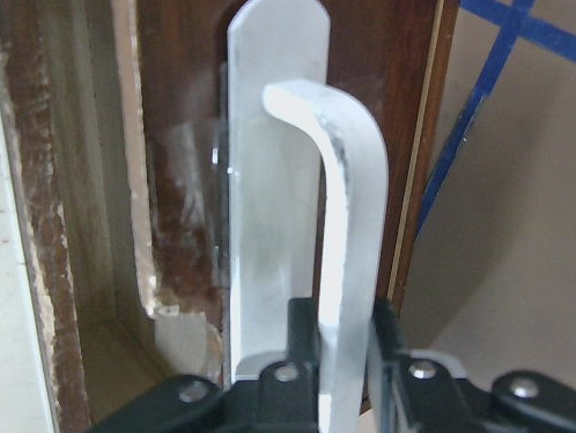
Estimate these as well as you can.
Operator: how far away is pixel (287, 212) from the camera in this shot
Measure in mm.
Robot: 148 mm
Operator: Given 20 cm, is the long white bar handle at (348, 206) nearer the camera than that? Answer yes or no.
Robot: yes
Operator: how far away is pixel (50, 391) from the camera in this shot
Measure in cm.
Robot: 21.3 cm
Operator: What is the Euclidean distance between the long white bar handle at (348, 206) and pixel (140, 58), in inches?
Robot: 2.2 in
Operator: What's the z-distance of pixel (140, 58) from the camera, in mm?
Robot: 118 mm
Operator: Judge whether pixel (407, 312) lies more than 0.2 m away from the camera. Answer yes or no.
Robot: yes
